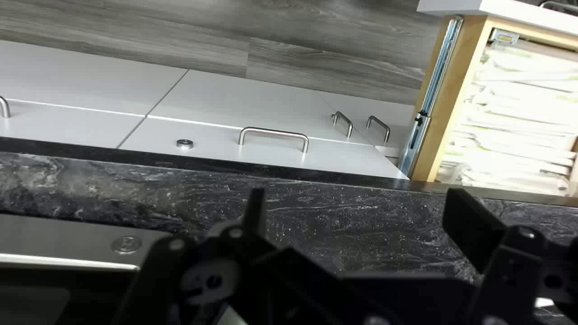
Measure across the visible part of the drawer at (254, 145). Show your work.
Actual size: about 41.3 cm
Edge pixels: (133, 133), (389, 160)
Size in the image = sqrt((389 - 133)^2 + (160 - 133)^2) = 257 px
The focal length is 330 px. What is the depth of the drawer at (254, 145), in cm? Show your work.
Depth = focal length * actual size / size in the image = 330 * 41.3 / 257 = 53.0 cm
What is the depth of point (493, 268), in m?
0.090
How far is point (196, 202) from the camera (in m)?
0.396
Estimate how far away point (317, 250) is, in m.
0.452
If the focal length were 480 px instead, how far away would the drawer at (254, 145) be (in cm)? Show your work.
Depth = focal length * actual size / size in the image = 480 * 41.3 / 257 = 77.1 cm
